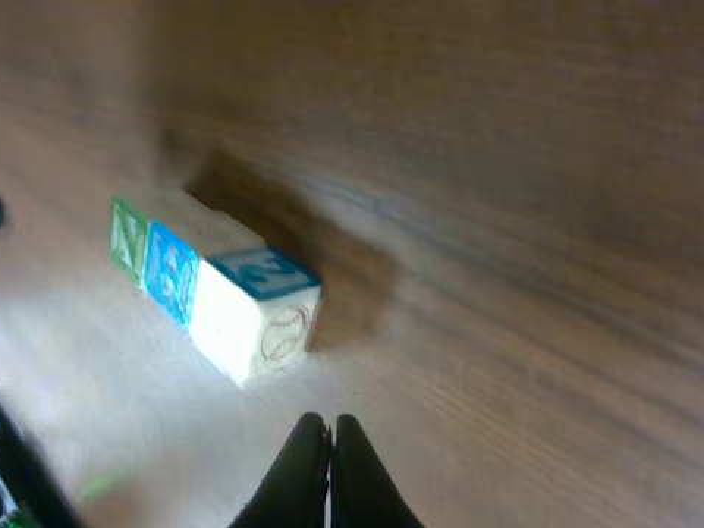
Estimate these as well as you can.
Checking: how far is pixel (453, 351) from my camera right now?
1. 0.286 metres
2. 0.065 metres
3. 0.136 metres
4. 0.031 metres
3
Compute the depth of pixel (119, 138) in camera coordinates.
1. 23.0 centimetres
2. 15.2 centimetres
1
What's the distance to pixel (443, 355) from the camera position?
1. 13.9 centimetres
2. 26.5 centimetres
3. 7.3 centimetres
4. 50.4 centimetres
1
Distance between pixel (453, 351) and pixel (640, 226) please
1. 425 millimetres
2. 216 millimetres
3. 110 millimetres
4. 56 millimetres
4
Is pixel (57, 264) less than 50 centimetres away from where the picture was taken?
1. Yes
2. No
1
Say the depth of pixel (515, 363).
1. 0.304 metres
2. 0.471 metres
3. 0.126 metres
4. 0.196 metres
3
